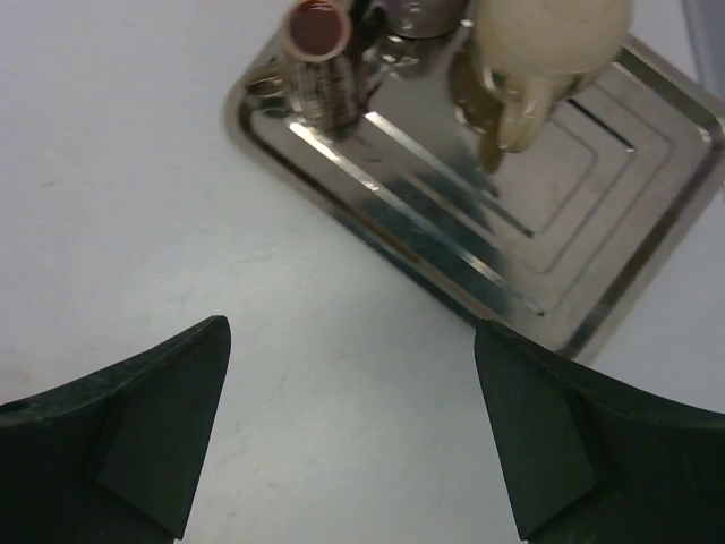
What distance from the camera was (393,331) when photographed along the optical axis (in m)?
0.350

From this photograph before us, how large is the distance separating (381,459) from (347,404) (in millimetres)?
51

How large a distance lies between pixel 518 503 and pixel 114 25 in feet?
1.381

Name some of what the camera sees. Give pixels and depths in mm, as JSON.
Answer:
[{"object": "tray", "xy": [590, 193], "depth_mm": 352}, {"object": "copper cup", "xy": [321, 51], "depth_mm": 267}]

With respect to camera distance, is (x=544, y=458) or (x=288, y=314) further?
(x=288, y=314)

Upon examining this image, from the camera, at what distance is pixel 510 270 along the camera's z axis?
35.0cm

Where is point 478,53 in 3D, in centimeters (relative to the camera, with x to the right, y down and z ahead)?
(8.5, -15.5, 31.6)

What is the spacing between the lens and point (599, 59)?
0.282m

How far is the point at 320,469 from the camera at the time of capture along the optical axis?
348 millimetres

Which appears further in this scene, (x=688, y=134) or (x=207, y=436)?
(x=688, y=134)

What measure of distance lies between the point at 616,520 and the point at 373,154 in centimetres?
30.9

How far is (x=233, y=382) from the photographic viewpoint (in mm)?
348

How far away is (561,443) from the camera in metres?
0.087

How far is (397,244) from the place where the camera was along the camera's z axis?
0.348 m

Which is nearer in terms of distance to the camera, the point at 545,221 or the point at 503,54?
the point at 503,54

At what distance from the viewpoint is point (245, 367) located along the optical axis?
1.141 feet

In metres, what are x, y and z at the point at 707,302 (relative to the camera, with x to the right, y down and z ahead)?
(0.279, 0.025, 0.354)

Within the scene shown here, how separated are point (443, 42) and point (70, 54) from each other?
11.68 inches
